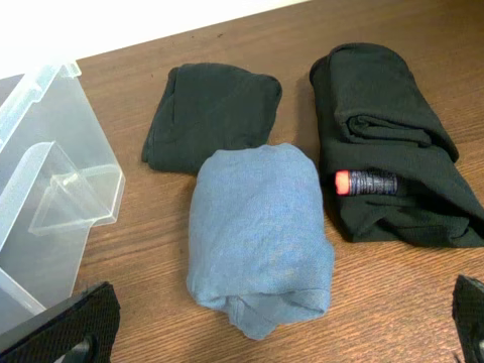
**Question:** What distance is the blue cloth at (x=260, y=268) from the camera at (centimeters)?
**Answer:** 18.3 cm

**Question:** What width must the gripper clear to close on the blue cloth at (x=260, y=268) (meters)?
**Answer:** 0.089 m

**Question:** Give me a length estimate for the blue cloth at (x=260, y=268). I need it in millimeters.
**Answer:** 126 mm

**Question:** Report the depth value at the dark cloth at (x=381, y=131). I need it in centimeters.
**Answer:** 26.0 cm

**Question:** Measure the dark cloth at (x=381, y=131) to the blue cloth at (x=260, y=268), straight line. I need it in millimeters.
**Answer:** 150 mm

